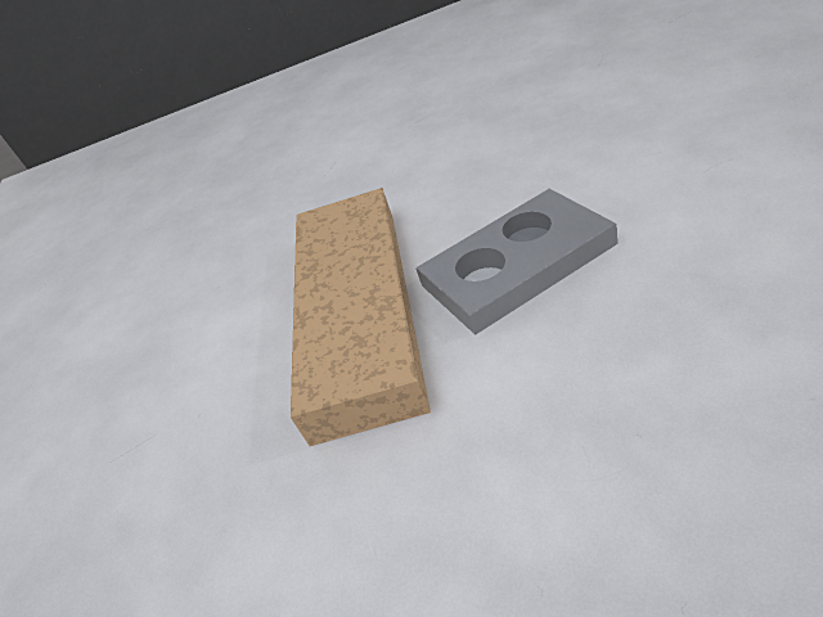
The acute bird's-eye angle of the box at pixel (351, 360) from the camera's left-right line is 82 deg.
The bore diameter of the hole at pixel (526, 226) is 0.024 m.
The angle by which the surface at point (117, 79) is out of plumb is 0 deg.
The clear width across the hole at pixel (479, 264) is 0.024 m.
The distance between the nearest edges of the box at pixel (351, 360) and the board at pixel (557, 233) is 0.008 m.
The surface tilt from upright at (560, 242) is 90 deg.
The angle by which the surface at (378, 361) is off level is 0 deg.
